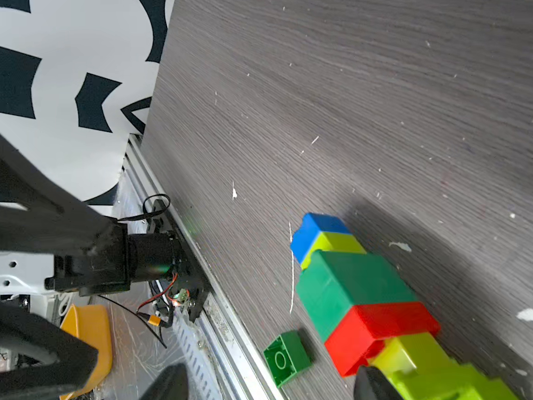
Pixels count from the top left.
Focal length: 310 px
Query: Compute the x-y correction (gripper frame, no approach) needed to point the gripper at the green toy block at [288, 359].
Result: Right: 0.3 inches and down: 5.7 inches
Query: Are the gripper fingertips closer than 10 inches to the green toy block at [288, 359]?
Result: Yep
